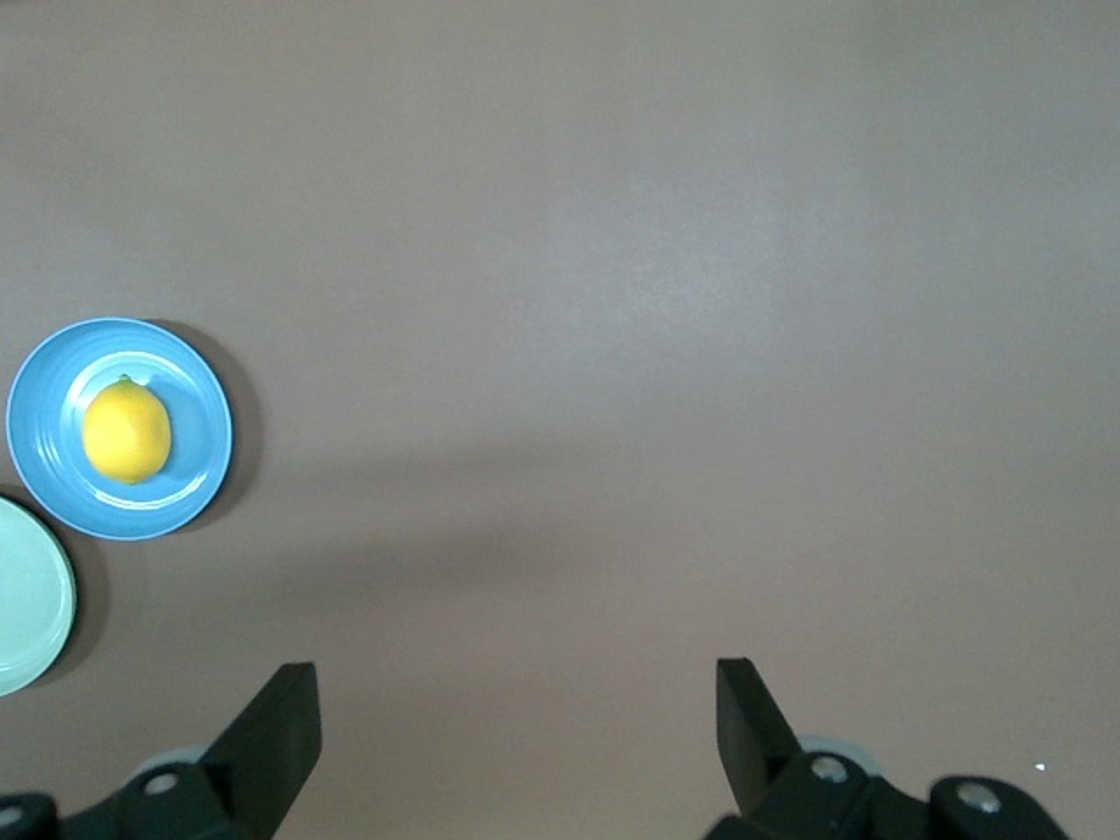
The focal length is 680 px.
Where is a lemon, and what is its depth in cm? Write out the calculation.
Pixel: (130, 433)
Edge pixels: (93, 399), (161, 467)
Size in the image = √((161 - 93)² + (467 - 399)²) = 96 px
Real size ≈ 7.6 cm
Depth = focal length × real size / size in the image = 680 × 7.6 / 96 = 53.8 cm
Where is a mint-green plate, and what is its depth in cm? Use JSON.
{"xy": [20, 597], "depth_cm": 61.7}
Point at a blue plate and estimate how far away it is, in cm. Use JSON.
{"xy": [195, 440], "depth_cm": 60.4}
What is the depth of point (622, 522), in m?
0.62
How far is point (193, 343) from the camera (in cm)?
60.6
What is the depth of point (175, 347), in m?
0.59
